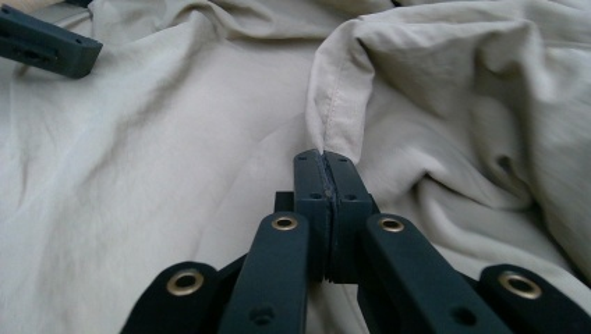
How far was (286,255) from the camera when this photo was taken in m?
0.06

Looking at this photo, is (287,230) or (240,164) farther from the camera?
(240,164)

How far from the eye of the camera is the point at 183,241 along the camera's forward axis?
0.13 meters

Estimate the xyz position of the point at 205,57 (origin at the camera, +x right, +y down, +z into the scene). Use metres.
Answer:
(-0.054, -0.066, 0.182)

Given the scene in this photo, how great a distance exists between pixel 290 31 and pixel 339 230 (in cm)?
15.1

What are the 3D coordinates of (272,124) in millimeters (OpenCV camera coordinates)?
(-12, -23, 162)

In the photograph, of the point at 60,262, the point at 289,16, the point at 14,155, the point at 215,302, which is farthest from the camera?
the point at 289,16

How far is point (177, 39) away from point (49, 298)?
0.15 meters

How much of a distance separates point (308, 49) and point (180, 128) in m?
0.09

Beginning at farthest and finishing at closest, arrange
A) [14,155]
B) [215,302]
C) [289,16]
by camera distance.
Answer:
[289,16] > [14,155] > [215,302]

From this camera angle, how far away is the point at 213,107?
16.5 centimetres

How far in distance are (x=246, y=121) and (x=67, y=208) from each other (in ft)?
0.30

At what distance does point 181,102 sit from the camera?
0.17 m

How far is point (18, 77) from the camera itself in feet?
0.54

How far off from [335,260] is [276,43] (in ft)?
0.50

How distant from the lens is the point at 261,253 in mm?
63

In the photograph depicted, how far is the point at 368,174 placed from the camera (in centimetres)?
14.4

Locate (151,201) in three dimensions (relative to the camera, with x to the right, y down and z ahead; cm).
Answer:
(-6.5, 1.6, 13.7)

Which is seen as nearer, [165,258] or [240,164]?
[165,258]

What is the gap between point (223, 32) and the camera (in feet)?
0.62

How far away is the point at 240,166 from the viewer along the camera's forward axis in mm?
146

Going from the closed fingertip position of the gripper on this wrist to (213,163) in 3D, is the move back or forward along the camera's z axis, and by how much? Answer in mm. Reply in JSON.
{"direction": "forward", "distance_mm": 36}

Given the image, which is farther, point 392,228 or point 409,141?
point 409,141

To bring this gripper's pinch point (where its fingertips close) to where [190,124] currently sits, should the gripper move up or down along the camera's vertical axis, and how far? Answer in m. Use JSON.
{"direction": "up", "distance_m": 0.029}

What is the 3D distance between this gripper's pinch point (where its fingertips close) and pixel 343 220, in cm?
3.3

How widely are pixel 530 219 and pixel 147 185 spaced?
179 millimetres

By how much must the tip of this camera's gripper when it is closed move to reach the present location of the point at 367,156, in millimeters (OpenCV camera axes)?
(28, -12, 42)
